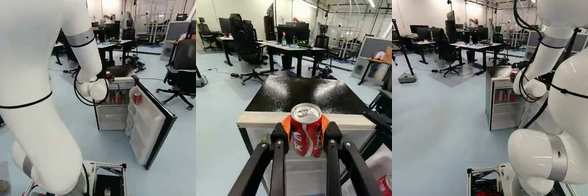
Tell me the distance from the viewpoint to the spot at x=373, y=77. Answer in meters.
2.79

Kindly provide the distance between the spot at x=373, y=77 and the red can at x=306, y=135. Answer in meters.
3.65

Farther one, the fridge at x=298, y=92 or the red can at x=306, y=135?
fridge

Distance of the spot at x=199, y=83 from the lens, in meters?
2.06

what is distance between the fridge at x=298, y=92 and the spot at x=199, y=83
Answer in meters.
2.44

